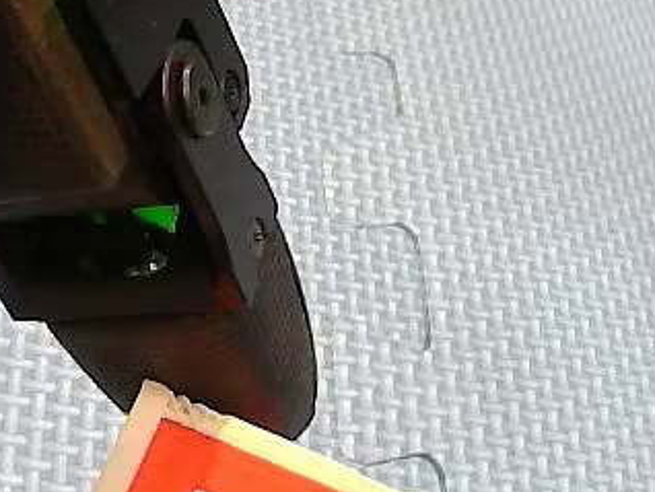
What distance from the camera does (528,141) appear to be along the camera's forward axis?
0.313m

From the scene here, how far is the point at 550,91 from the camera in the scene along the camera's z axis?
0.331 metres

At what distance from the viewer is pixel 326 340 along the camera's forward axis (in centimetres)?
24.7

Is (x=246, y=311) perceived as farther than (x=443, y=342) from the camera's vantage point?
No

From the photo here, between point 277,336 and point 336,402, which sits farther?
point 336,402

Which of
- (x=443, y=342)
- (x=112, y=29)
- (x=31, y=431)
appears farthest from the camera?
(x=443, y=342)

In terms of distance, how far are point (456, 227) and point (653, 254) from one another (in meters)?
0.052

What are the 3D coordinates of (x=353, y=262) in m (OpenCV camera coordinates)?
(0.005, 0.003, 0.264)

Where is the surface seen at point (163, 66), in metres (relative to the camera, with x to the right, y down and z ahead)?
(-0.014, -0.015, 0.116)

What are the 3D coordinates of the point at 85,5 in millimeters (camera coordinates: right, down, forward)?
(-18, -19, 105)

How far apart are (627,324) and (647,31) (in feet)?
0.398

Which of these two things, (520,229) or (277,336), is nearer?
(277,336)

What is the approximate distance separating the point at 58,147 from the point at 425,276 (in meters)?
0.165

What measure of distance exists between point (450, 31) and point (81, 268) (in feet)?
0.714

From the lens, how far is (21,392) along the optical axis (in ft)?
0.706

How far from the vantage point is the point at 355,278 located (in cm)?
26.1

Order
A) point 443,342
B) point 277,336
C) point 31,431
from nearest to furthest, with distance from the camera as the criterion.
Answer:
1. point 277,336
2. point 31,431
3. point 443,342

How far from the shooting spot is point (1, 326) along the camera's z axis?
0.733 ft

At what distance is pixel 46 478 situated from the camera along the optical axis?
20.5cm

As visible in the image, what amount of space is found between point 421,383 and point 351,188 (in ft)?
0.160

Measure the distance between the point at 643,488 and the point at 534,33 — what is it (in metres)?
0.137

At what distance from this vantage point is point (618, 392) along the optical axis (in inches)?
10.50

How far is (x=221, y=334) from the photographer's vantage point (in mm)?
132
